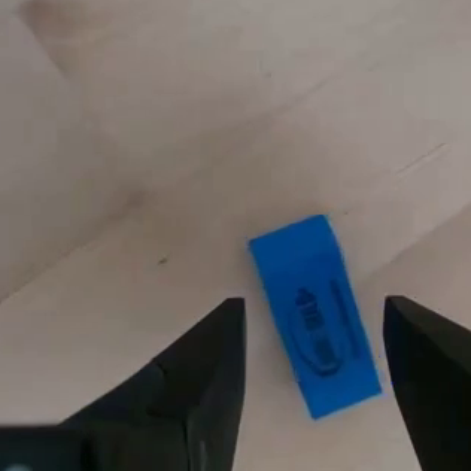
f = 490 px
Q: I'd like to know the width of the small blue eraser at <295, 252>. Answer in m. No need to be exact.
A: 0.02
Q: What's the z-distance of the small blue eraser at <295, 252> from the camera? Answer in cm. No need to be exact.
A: 12
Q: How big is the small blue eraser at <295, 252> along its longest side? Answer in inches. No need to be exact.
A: 2
